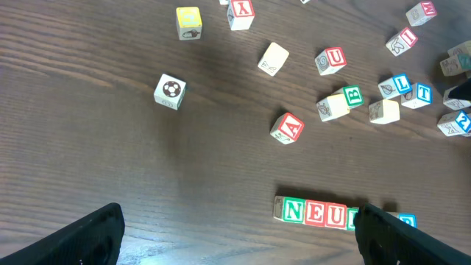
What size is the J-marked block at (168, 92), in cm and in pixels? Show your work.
Actual size ≈ 3.5 cm
Edge pixels: (164, 104), (175, 78)
Apparent size = √((175 − 164)² + (104 − 78)²) = 28 px
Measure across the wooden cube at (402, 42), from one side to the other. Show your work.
Actual size ≈ 3.2 cm
Edge pixels: (396, 34), (407, 49)
Apparent size = √((407 − 396)² + (49 − 34)²) = 19 px
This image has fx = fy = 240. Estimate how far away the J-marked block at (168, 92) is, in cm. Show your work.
Depth = focal length × actual size / apparent size = 240 × 3.5 / 28 = 30.0 cm
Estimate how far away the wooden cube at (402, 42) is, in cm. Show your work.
Depth = focal length × actual size / apparent size = 240 × 3.2 / 19 = 40.4 cm
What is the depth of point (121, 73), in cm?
31.0
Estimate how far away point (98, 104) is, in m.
0.296
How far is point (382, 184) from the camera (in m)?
0.369
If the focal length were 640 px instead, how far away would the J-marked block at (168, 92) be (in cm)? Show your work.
Depth = focal length × actual size / apparent size = 640 × 3.5 / 28 = 80.0 cm
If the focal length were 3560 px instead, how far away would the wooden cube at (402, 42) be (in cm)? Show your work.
Depth = focal length × actual size / apparent size = 3560 × 3.2 / 19 = 599.6 cm
